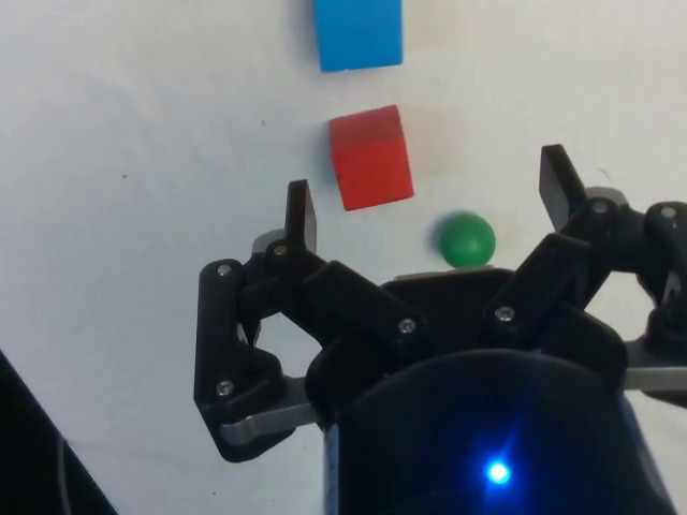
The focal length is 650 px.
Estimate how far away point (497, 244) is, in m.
0.535
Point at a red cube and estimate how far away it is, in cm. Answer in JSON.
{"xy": [368, 142], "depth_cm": 42.4}
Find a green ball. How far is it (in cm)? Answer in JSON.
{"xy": [466, 240], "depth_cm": 49.0}
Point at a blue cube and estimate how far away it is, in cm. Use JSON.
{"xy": [359, 31], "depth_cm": 37.5}
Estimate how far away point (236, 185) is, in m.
0.494
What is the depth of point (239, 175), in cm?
48.9
